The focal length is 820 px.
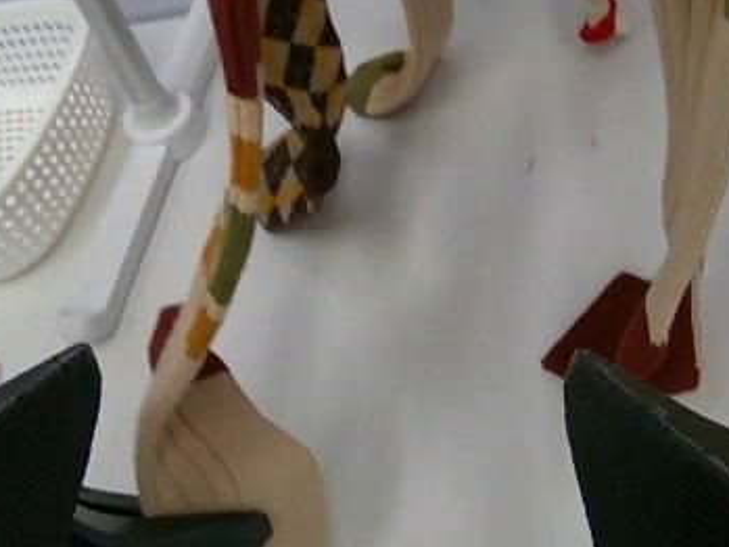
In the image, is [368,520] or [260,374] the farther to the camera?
[260,374]

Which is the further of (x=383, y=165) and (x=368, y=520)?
(x=383, y=165)

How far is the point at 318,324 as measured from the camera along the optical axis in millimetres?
489

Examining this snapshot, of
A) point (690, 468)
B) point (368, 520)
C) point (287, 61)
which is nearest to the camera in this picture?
point (690, 468)

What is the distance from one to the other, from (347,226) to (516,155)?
116 millimetres

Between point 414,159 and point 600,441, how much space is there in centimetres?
42.5

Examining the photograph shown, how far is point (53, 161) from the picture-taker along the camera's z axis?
554 mm

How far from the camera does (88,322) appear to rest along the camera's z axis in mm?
515

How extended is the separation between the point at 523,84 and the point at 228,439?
352mm

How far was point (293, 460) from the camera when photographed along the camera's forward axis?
32.1cm

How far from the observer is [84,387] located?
0.137 metres

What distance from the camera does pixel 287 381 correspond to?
0.474 metres

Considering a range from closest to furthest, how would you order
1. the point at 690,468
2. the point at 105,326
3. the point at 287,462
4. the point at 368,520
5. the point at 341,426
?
the point at 690,468 → the point at 287,462 → the point at 368,520 → the point at 341,426 → the point at 105,326

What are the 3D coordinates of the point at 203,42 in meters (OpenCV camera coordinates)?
(-0.128, -0.184, 0.645)

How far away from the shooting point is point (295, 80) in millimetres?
396

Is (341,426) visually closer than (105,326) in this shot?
Yes

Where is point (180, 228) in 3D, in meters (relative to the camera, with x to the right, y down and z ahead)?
(-0.128, -0.031, 0.566)

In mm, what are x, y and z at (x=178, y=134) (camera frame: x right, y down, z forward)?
(-135, -101, 588)

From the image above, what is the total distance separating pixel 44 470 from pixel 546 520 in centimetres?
31.5

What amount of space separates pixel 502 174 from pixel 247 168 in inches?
11.27

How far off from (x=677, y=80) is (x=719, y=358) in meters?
0.231

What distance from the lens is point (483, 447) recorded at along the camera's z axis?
1.378 feet

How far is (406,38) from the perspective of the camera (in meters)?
0.608
